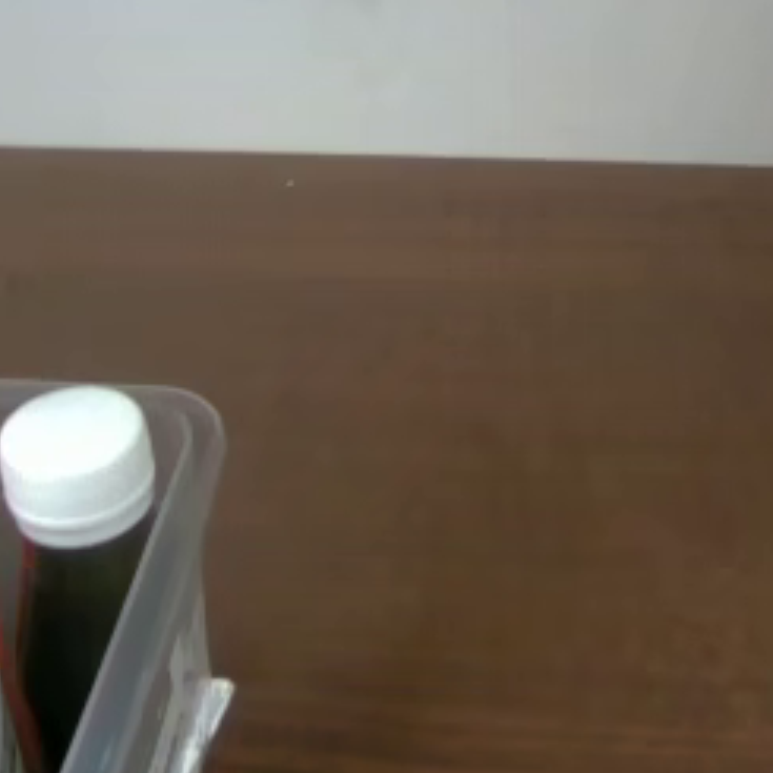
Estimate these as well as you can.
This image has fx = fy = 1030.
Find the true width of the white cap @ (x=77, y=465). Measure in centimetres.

2.8

